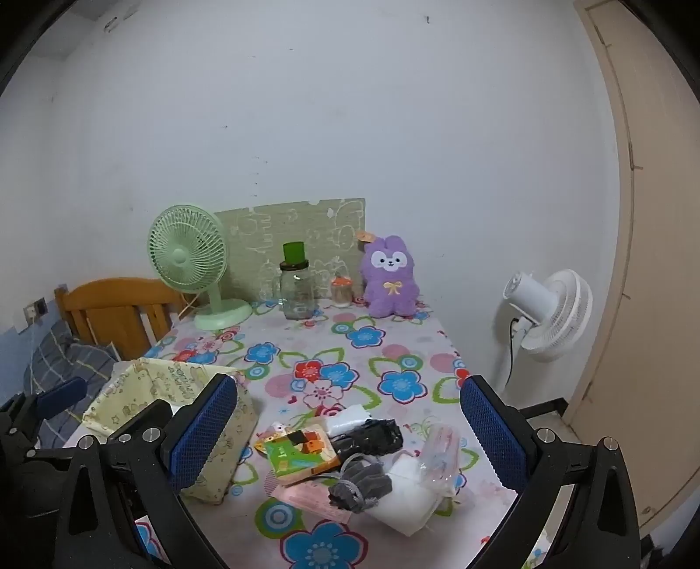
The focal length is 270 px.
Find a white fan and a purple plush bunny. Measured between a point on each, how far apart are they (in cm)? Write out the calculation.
White fan: at (555, 309), depth ≈ 59.3 cm
Purple plush bunny: at (392, 291), depth ≈ 64.7 cm
Difference in the image plane ≈ 47.7 cm
Depth difference = 64.7 − 59.3 = 5.4 cm
Distance = √(difference in the image plane² + depth difference²) = √(47.7² + 5.4²) = 48.0 cm
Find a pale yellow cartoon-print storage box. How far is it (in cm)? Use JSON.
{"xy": [147, 380], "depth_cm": 33.4}
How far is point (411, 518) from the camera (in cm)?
19.2
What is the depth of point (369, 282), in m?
0.68
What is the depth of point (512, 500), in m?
0.20
